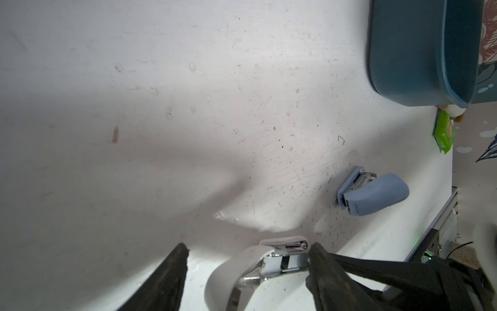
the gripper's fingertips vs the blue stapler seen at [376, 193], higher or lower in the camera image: lower
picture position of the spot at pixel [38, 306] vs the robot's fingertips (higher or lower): lower
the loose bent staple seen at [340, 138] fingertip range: 15.3 cm
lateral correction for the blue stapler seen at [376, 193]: right
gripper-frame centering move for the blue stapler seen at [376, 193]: 12.7 cm right, then 2.3 cm down
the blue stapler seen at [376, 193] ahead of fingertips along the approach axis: 7.2 cm
